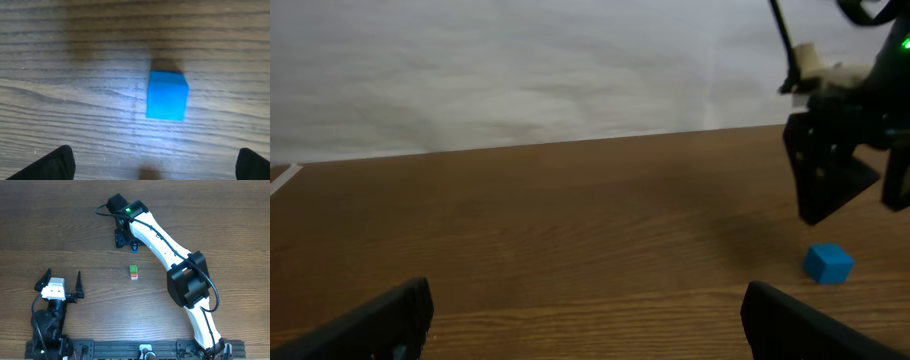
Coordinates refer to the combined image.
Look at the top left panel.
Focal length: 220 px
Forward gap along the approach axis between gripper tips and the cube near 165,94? about 5.0 centimeters
